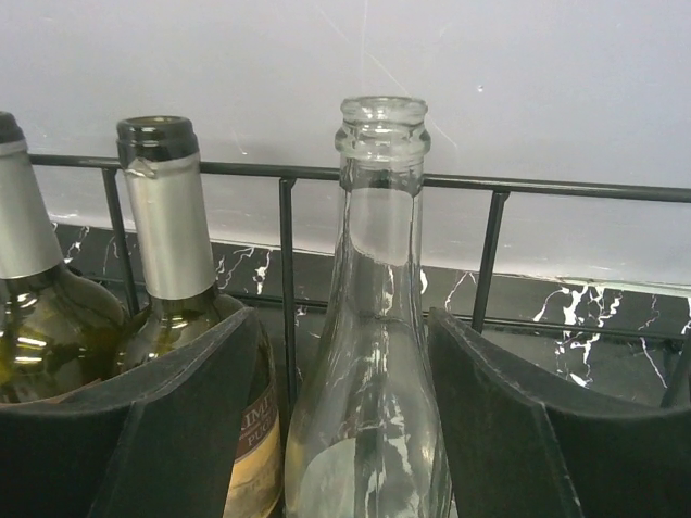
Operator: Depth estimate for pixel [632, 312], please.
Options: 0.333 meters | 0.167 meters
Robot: 0.333 meters
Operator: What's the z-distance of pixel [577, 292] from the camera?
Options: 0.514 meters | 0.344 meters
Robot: 0.344 meters
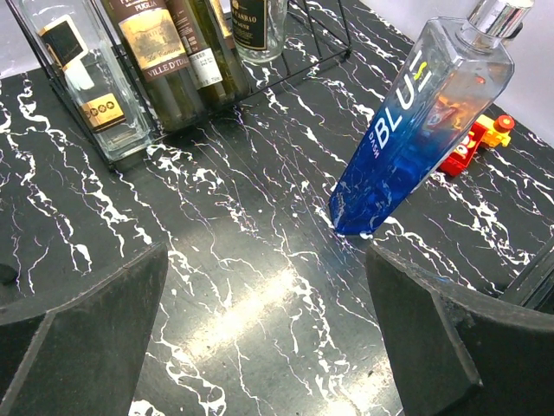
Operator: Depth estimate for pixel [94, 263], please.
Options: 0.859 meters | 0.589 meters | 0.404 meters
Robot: 0.404 meters
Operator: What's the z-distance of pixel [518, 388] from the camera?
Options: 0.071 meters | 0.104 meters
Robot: 0.071 meters
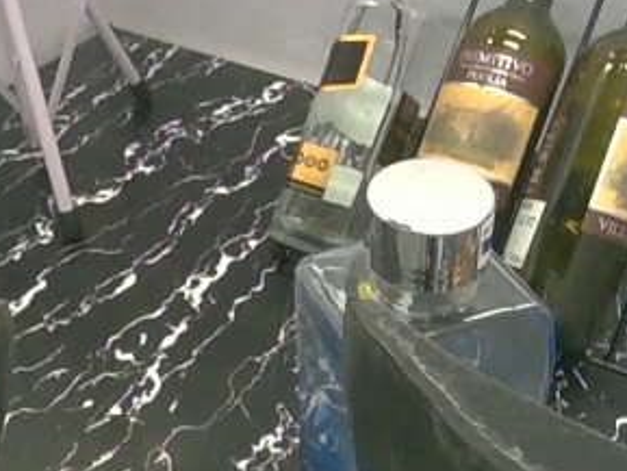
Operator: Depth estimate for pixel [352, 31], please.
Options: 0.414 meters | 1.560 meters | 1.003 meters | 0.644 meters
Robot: 0.644 meters
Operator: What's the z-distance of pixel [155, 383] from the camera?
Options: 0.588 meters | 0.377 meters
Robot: 0.588 meters
